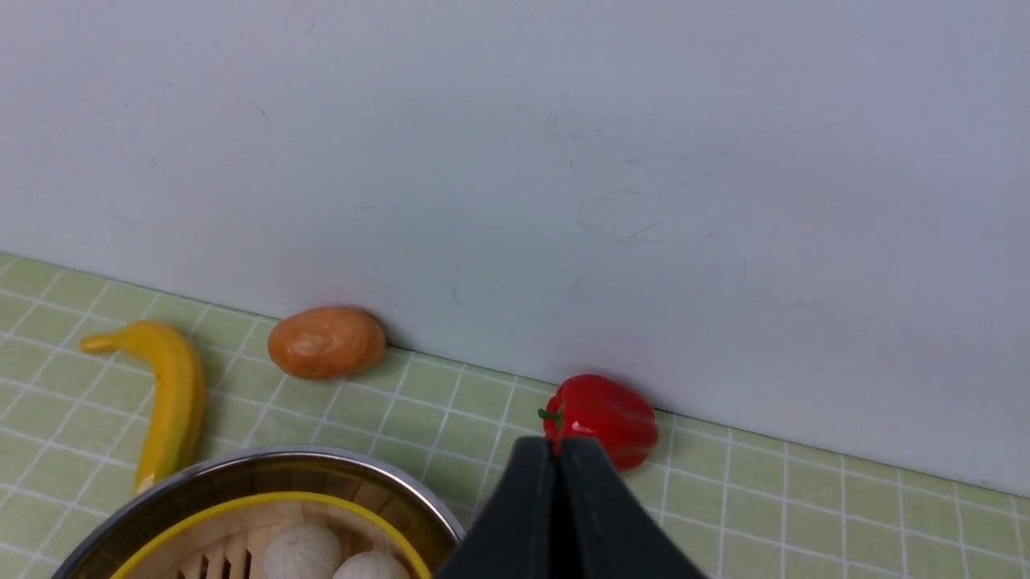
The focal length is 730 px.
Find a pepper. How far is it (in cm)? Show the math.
Location: (599, 411)
Endpoints: (546, 407), (658, 436)
Size in pixels = √((658 − 546)² + (436 − 407)²) = 116 px
Actual size ≈ 9.1 cm
Depth = focal length × actual size / size in pixels = 730 × 9.1 / 116 = 57.3 cm
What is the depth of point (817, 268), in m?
0.47
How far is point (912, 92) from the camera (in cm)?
36.2
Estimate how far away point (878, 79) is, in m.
0.36
